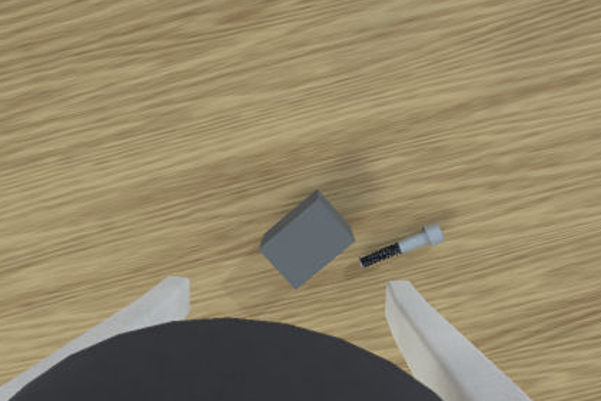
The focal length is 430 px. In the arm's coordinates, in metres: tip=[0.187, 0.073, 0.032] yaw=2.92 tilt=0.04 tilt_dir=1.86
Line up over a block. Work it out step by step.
Block: at (306, 239)
Where the gripper would land: (294, 237)
Gap right in the image ~ 0.006 m
Gap up in the image ~ -0.001 m
Image right, in the arm's axes = (cos(yaw), sin(yaw)) = (cos(2.92), sin(2.92)) = (-0.976, 0.220)
Image up, in the arm's axes = (-sin(yaw), cos(yaw)) = (-0.220, -0.976)
Move = gap right * image right + gap up * image up = 0.006 * (-0.976, 0.220) + (-0.001) * (-0.220, -0.976) = (-0.006, 0.002) m
Goal = tip + move = (0.187, 0.073) + (-0.006, 0.002) = (0.181, 0.075) m
Distance to move = sqrt((-0.006)**2 + 0.002**2) = 0.006 m
Lined up to begin with (within 0.02 m)? 0.006 < 0.02, so yes
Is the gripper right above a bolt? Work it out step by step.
Bolt: at (407, 245)
Where the gripper would land: (294, 237)
Gap right in the image ~ 0.061 m
Gap up in the image ~ -0.009 m
Image right, in the arm's axes = (cos(yaw), sin(yaw)) = (cos(2.92), sin(2.92)) = (-0.976, 0.220)
Image up, in the arm's axes = (-sin(yaw), cos(yaw)) = (-0.220, -0.976)
Move = gap right * image right + gap up * image up = 0.061 * (-0.976, 0.220) + (-0.009) * (-0.220, -0.976) = (-0.058, 0.022) m
Goal = tip + move = (0.187, 0.073) + (-0.058, 0.022) = (0.129, 0.095) m
Distance to move = sqrt((-0.058)**2 + 0.022**2) = 0.062 m
Lined up (within 0.02 m)? 0.062 >= 0.02, so no
